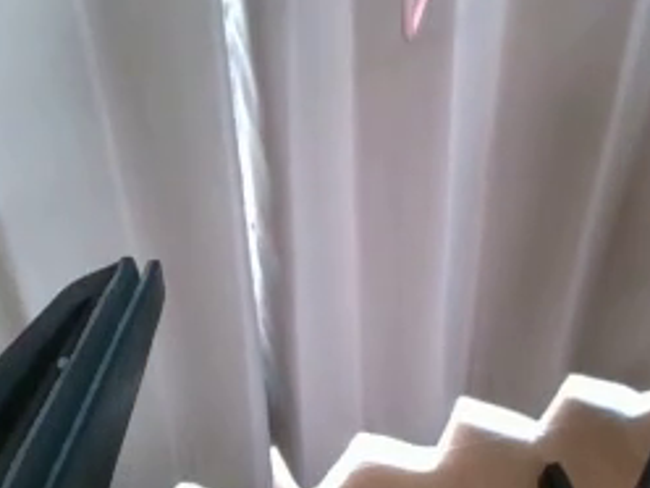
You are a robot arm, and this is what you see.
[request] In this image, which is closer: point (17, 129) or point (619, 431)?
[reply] Pretty sure it's point (17, 129).
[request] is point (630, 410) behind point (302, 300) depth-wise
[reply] Yes
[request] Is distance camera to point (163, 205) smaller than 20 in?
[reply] No
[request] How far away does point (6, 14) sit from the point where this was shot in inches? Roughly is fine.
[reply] Around 29 in.
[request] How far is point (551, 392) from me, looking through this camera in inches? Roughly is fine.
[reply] Somewhere near 49 in.
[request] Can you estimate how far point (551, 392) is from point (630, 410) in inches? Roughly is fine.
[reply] Roughly 9 in in a straight line.
